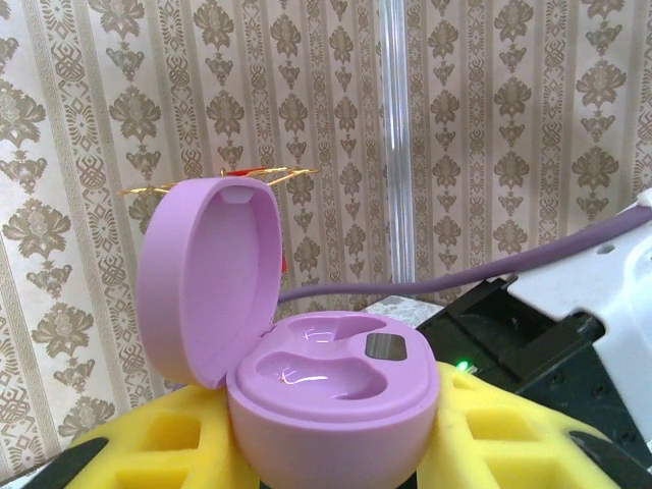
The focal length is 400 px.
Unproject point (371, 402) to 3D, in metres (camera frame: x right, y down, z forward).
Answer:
(0.006, 0.024, 0.060)

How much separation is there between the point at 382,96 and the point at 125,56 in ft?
1.805

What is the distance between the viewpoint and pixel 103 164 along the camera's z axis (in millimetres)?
530

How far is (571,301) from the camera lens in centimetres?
14.5

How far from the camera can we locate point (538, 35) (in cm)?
69.2

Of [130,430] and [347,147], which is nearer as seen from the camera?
[130,430]

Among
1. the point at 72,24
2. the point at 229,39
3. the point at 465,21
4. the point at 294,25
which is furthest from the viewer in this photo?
the point at 465,21

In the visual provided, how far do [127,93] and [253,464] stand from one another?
1.958ft

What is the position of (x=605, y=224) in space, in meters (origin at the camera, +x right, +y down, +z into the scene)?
(0.119, -0.009, 0.169)

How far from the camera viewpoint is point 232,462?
2.51 inches

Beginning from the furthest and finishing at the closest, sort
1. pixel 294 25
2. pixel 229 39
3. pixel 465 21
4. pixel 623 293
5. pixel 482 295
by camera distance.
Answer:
pixel 465 21, pixel 294 25, pixel 229 39, pixel 482 295, pixel 623 293

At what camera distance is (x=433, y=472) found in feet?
0.217

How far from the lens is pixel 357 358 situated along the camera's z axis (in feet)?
0.254

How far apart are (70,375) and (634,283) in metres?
0.619

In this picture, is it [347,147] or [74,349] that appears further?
[347,147]

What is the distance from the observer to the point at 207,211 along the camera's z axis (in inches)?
3.11

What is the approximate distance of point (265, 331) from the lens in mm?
94

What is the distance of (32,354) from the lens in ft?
1.623

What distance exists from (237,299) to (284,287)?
0.679 m

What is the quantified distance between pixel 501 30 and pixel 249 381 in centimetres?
85.7

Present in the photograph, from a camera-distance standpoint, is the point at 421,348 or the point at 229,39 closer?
the point at 421,348

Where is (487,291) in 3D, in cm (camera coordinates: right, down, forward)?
(7.1, 2.1, 17.8)

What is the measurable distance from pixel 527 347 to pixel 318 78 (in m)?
0.734
